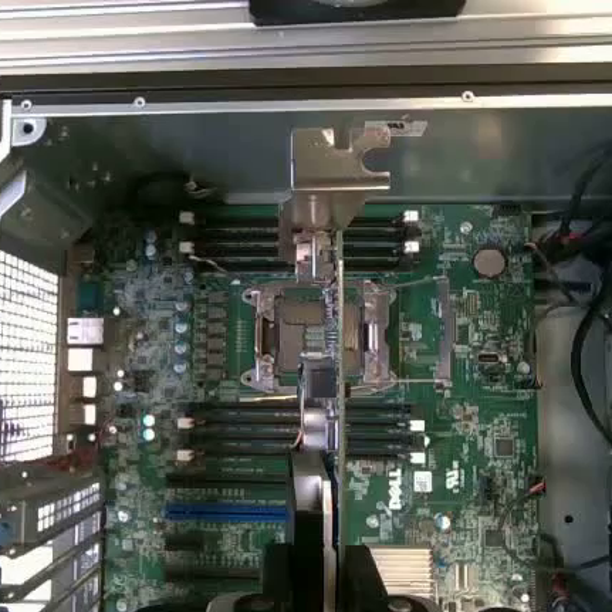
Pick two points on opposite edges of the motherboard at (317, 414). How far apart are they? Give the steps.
Actual size ≈ 28.9 cm
Edges: (91, 414), (536, 414)
Size in the image = 536 − 91 = 445 px
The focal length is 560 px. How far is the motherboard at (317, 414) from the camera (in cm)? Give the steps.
Depth = focal length × actual size / size in the image = 560 × 28.9 / 445 = 36.4 cm
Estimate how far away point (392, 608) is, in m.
0.106
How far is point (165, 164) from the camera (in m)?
0.318
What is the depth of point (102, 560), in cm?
37.3
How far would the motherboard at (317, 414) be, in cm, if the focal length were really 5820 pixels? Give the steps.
Depth = focal length × actual size / size in the image = 5820 × 28.9 / 445 = 378.0 cm
